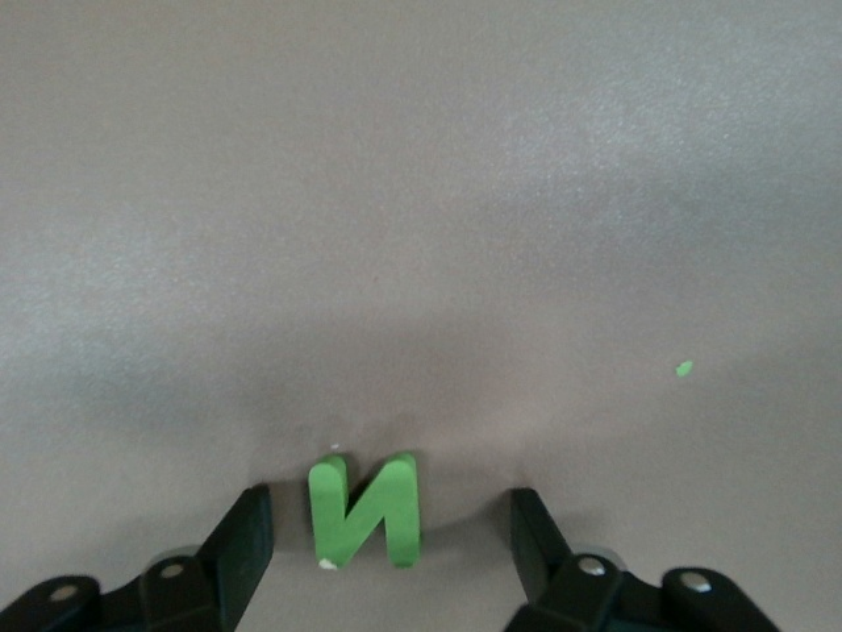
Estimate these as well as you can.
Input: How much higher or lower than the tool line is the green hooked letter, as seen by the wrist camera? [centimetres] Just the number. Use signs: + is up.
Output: +1.2
